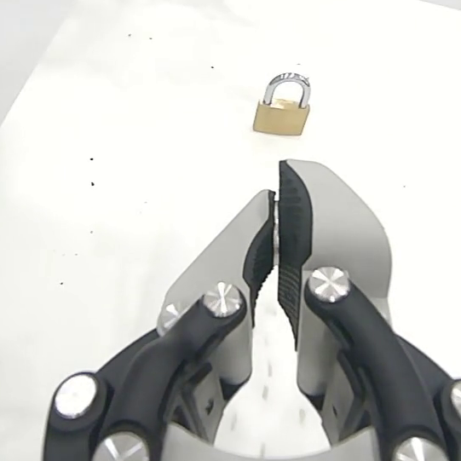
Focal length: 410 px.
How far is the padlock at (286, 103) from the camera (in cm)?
35.0
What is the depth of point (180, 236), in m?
0.292
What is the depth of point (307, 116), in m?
0.356
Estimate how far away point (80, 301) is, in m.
0.253
